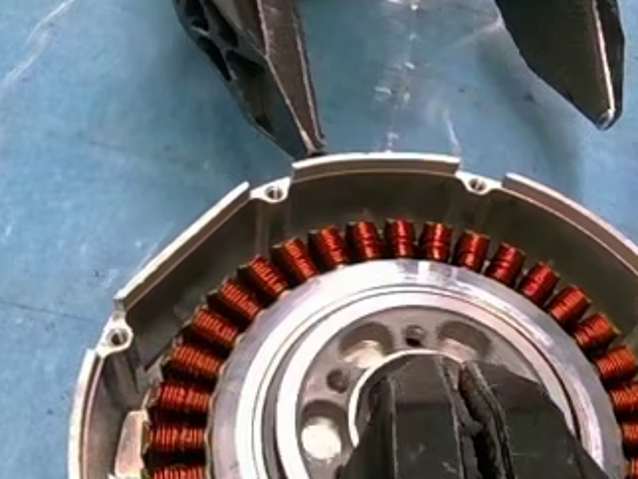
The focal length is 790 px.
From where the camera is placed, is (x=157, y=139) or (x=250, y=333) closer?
(x=250, y=333)

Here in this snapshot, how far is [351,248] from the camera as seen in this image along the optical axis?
0.129m

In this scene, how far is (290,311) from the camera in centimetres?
11.9

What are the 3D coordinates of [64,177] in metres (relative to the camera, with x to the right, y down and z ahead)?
(-0.050, -0.012, 0.157)

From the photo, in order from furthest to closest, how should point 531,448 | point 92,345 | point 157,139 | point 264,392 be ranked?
point 157,139 → point 92,345 → point 264,392 → point 531,448

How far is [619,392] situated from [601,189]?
65 mm

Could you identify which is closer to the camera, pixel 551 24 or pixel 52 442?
pixel 52 442

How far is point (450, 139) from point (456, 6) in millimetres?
44

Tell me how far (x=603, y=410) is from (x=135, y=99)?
0.372 feet

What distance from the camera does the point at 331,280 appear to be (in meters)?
0.123

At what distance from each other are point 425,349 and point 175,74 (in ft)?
0.301

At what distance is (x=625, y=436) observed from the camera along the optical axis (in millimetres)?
113

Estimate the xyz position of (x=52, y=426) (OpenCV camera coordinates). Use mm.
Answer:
(-43, 31, 128)

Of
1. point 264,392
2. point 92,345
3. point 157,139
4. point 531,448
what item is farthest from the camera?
point 157,139

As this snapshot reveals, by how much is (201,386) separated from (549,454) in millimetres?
59

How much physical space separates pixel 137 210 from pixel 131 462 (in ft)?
0.185

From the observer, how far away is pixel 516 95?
0.601 ft

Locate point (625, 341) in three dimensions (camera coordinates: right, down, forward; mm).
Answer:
(52, 17, 128)

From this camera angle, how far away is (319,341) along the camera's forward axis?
115mm

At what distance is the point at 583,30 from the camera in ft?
0.545

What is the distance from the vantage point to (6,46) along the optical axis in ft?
0.579

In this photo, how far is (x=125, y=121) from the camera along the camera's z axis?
16.7 cm

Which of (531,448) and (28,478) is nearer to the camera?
(531,448)
